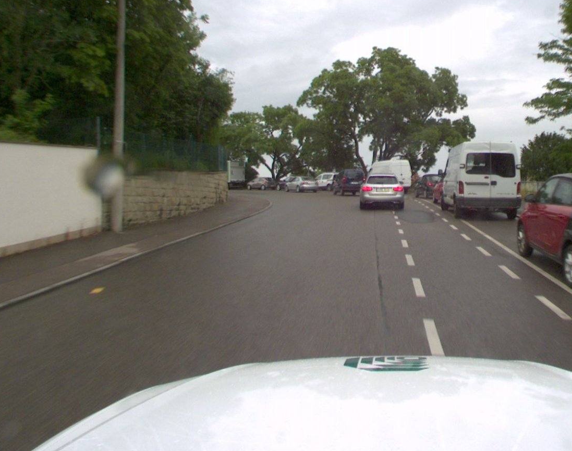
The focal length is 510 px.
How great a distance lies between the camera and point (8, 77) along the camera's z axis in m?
13.8

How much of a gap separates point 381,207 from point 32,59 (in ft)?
42.0

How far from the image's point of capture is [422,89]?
1679 inches

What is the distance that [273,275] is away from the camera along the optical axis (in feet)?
25.6

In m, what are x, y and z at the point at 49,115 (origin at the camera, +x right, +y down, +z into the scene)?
(-6.76, -3.30, 16.14)

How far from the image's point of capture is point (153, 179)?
1797 centimetres

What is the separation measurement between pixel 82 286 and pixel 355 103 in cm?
4147

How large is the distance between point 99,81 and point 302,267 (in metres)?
8.86

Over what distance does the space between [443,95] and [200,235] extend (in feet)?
119

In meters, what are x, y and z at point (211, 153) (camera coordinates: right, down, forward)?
(-3.20, -3.34, 24.01)

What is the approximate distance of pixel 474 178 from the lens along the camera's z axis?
578 inches

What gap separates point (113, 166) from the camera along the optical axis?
1638cm

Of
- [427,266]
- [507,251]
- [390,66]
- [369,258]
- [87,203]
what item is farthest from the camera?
[390,66]

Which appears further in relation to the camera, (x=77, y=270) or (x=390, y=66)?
(x=390, y=66)

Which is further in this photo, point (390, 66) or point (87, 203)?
point (390, 66)

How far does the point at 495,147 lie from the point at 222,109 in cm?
1295

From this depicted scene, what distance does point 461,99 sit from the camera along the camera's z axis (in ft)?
146

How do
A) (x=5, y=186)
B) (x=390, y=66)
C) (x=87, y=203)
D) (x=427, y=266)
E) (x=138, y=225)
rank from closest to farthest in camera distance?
(x=427, y=266) → (x=5, y=186) → (x=87, y=203) → (x=138, y=225) → (x=390, y=66)

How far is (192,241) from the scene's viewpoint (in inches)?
504

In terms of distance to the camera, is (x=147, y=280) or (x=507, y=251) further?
(x=507, y=251)

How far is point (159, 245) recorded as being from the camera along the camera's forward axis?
1209 cm

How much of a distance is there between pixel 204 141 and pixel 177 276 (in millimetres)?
19561

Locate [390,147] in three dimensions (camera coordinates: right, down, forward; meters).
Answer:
(11.36, -8.23, 52.37)
